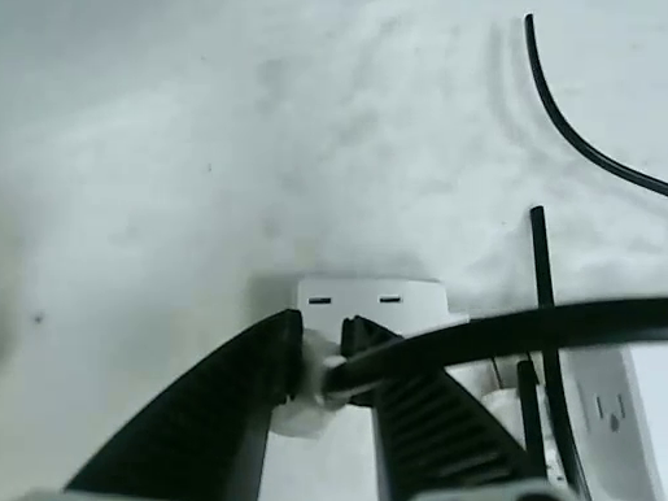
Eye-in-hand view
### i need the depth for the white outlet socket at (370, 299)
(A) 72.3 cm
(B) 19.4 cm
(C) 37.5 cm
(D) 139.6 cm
(B)

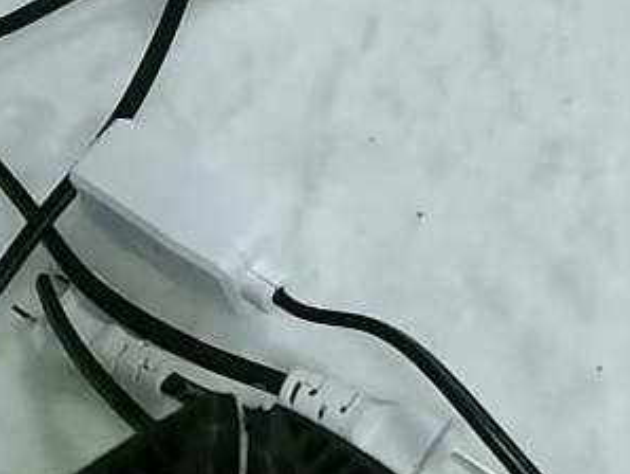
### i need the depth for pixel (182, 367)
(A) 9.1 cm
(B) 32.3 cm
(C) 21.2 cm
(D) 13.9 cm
(C)

